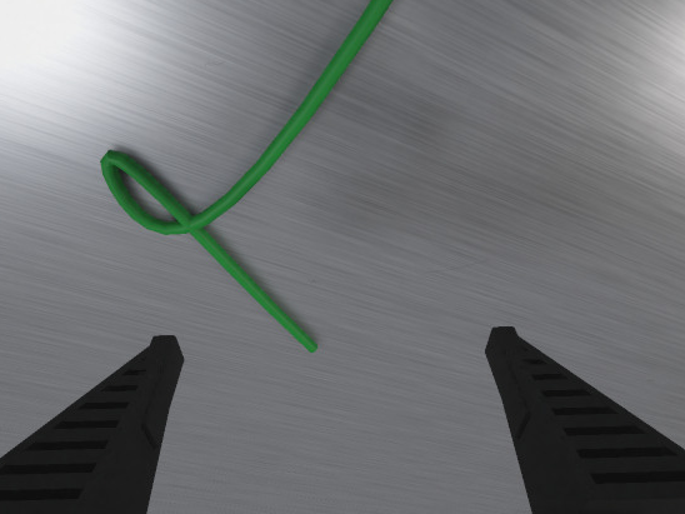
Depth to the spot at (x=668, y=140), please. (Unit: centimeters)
I'd say 14.2 centimeters.
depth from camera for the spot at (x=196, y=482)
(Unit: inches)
Roughly 11.3 inches.
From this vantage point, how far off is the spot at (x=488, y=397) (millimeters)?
The spot at (x=488, y=397) sits about 234 millimeters away.
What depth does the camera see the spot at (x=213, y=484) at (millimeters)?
Around 291 millimeters.
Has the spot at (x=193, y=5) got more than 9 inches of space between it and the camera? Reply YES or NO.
NO
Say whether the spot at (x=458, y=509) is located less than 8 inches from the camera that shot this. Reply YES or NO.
NO
